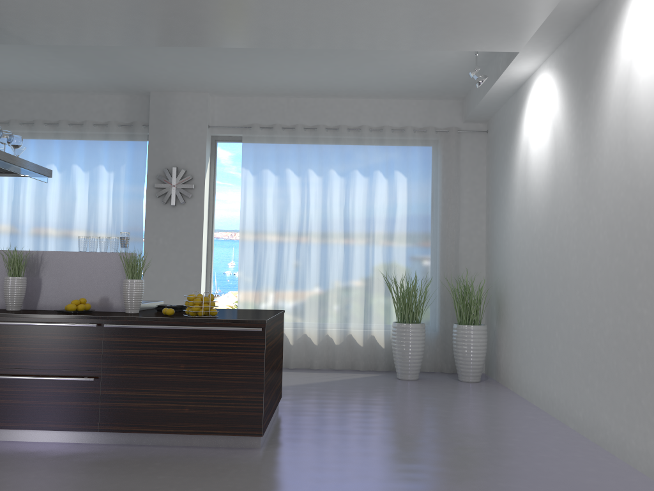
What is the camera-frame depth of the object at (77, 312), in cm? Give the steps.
Edge pixels: (56, 312), (95, 311)
Physical size across the line of sight ≈ 27.6 cm
Apparent size = sqrt((95 - 56)^2 + (312 - 311)^2) = 39 px
Focal length ≈ 570 px
Depth = focal length * physical size / apparent size = 570 * 27.6 / 39 = 403.4 cm
